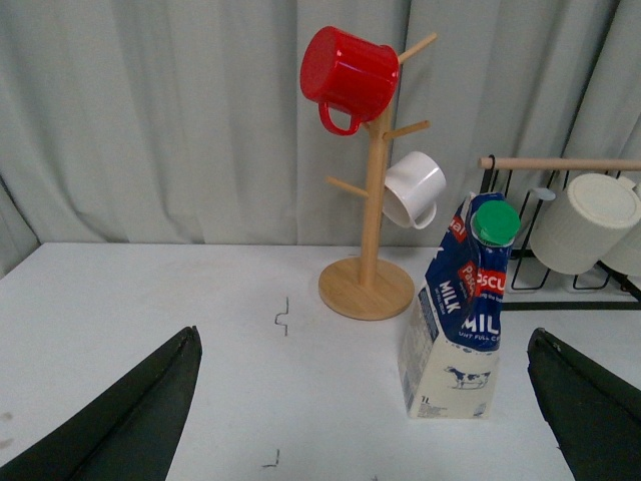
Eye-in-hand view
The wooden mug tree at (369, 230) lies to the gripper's right.
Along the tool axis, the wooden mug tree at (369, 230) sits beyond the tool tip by 34.4 centimetres.
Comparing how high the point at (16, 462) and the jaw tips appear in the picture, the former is lower.
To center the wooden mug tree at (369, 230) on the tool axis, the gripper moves 5.0 centimetres right and 15.3 centimetres down.
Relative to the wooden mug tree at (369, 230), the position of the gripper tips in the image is lower.
